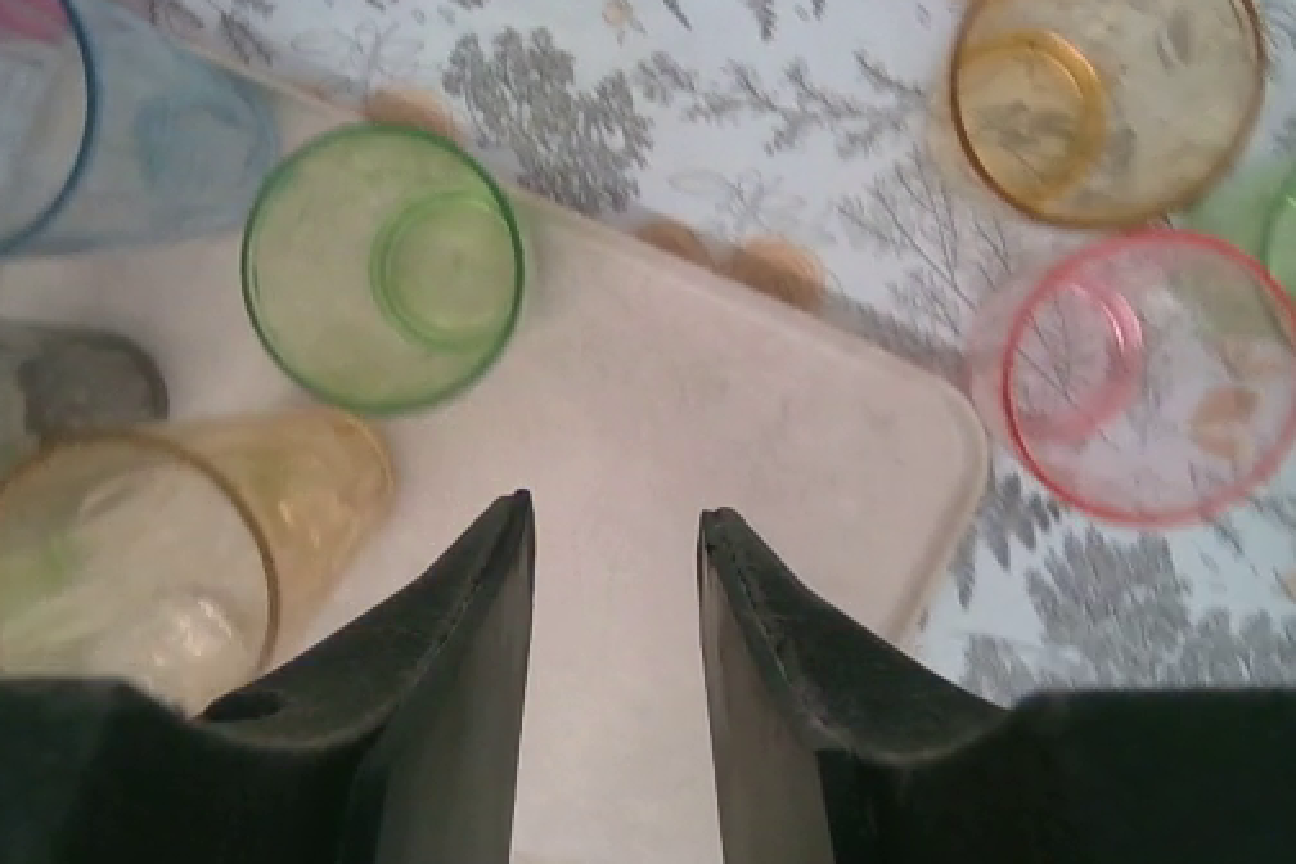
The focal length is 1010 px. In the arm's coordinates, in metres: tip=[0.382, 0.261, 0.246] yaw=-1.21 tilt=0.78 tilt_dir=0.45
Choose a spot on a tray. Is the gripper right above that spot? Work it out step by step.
Tray: pixel (675, 399)
Spot straight below the gripper: (676, 389)
Gap right in the image ~ 0.000 m
Gap up in the image ~ -0.004 m
Image right, in the arm's axes = (cos(yaw), sin(yaw)) = (cos(-1.21), sin(-1.21)) = (0.353, -0.936)
Image up, in the arm's axes = (-sin(yaw), cos(yaw)) = (0.936, 0.353)
Move = gap right * image right + gap up * image up = 0.000 * (0.353, -0.936) + (-0.004) * (0.936, 0.353) = (-0.004, -0.001) m
Goal = tip + move = (0.382, 0.261) + (-0.004, -0.001) = (0.378, 0.260) m
Distance to move = sqrt((-0.004)**2 + (-0.001)**2) = 0.004 m
Lined up (within 0.02 m)? 0.004 < 0.02, so yes
